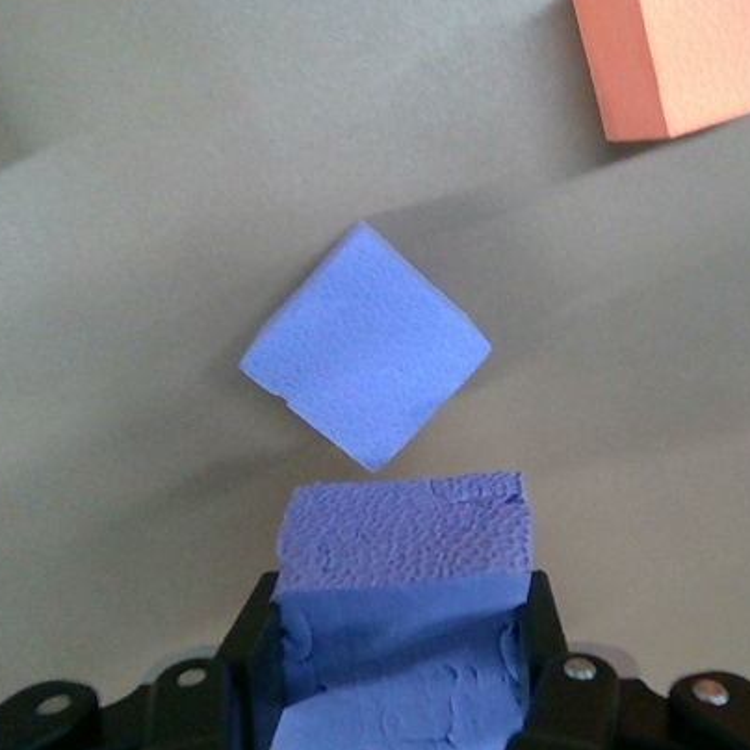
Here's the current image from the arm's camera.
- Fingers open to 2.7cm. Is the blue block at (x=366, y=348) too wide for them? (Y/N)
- Y.
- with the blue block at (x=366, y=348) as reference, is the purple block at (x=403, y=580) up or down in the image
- Down.
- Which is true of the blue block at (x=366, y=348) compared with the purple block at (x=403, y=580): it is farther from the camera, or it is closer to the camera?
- Farther.
